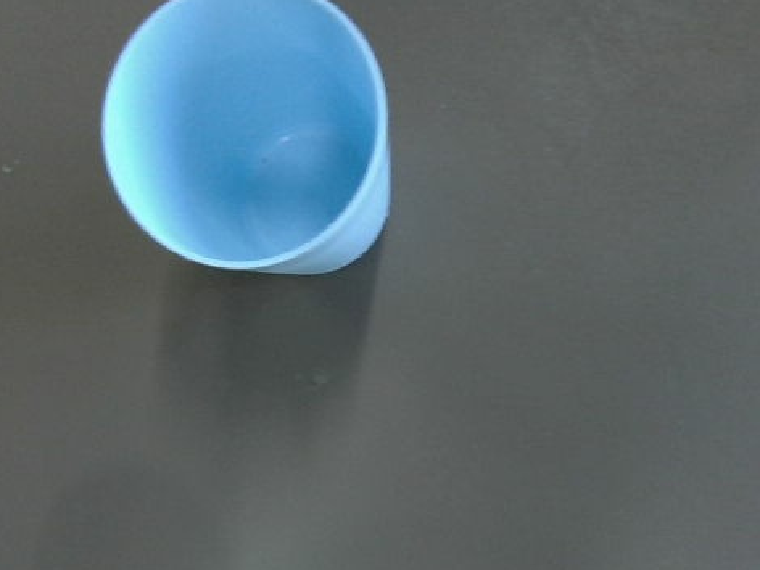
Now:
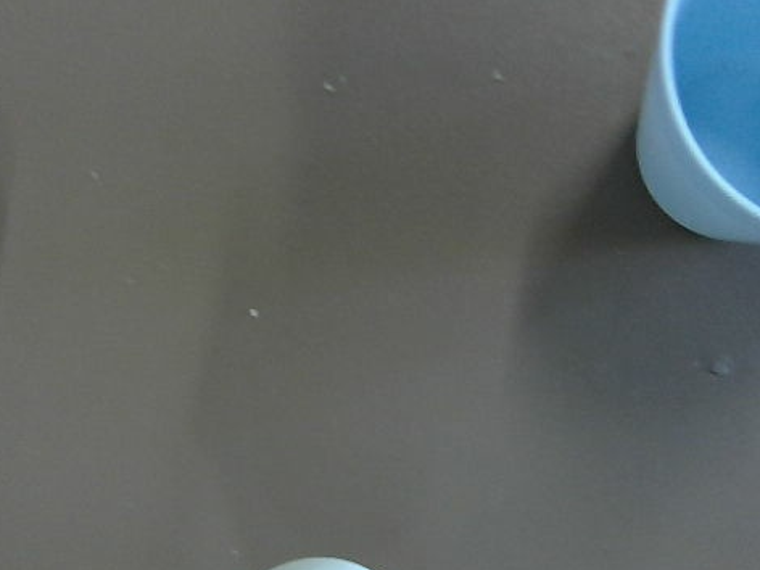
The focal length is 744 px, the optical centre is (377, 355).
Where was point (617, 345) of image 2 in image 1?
[237, 364]
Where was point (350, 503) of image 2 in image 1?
[34, 514]
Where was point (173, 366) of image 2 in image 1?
out of view
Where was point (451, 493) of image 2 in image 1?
[114, 499]
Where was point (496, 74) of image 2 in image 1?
hidden
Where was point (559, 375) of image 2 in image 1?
[194, 393]
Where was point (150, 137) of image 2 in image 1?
out of view
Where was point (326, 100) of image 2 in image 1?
[2, 179]
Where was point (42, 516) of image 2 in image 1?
out of view
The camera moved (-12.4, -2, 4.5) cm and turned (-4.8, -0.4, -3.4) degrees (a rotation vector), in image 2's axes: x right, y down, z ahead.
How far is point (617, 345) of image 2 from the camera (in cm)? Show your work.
Match in image 1: (237, 364)
Lens distortion: small
Corrected for the turn = (237, 364) rotated by (4.8, 0.4, 3.4) degrees = (244, 293)
Parallax in x = 244 - 617 = -373 px
Pixels from centre = 244 - 377 = -133 px
Depth = (focal length * move right - pixels from centre * move ahead) / parallax = (744 * (-12.4) - (-133) * 4.5) / (-373) = (-9225.6 - (-598.5)) / (-373) = -8627.1 / (-373) = 23.1 cm
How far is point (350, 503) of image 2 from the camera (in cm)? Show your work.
Match in image 1: (34, 514)
Lens distortion: small
Corrected for the turn = (34, 514) rotated by (4.8, 0.4, 3.4) degrees = (38, 429)
Parallax in x = 38 - 350 = -312 px
Pixels from centre = 38 - 377 = -339 px
Depth = (focal length * move right - pixels from centre * move ahead) / parallax = (744 * (-12.4) - (-339) * 4.5) / (-312) = (-9225.6 - (-1525.5)) / (-312) = -7700.1 / (-312) = 24.7 cm
